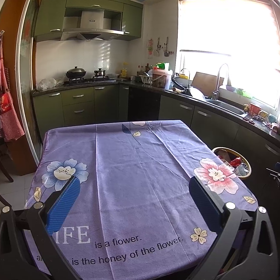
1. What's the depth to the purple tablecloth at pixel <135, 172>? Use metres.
Approx. 0.353 metres.
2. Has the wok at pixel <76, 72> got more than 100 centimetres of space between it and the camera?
Yes.
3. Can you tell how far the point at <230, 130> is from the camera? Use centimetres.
Approx. 78.1 centimetres.
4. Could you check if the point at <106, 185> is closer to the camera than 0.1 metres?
No.
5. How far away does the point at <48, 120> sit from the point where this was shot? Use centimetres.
Approx. 144.8 centimetres.
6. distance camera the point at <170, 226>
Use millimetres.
Approx. 219 millimetres.
